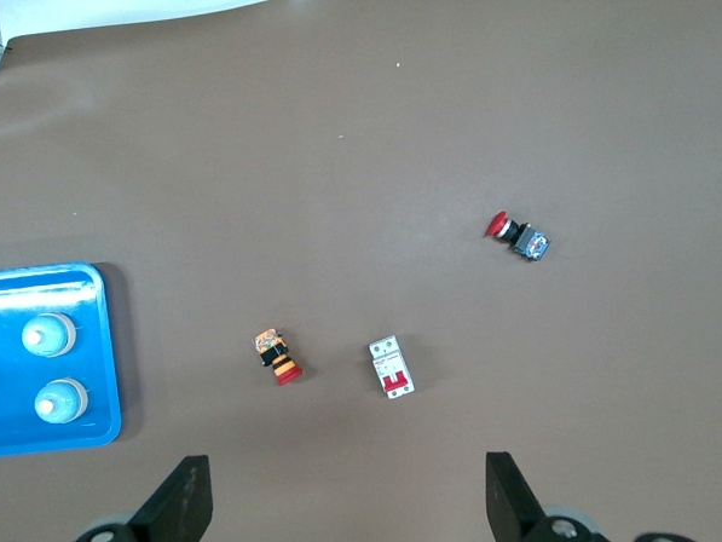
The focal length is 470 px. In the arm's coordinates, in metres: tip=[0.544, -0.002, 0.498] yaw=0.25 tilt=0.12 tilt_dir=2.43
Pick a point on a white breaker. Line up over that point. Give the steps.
White breaker: at (391, 368)
Going straight down, the gripper lands at: (391, 327)
Gap right in the image ≈ 0.000 m
Gap up in the image ≈ -0.047 m
Image right, in the arm's axes = (cos(yaw), sin(yaw)) = (cos(0.25), sin(0.25)) = (0.969, 0.247)
Image up, in the arm's axes = (-sin(yaw), cos(yaw)) = (-0.247, 0.969)
Move = gap right × image right + gap up × image up = 0.000 × (0.969, 0.247) + (-0.047) × (-0.247, 0.969) = (0.012, -0.046) m
Goal = tip + move = (0.544, -0.002) + (0.012, -0.046) = (0.556, -0.048) m
Length of the move = √(0.012² + (-0.046)²) = 0.048 m
Lined up before moving (within 0.02 m)? 0.048 ≥ 0.02, so no
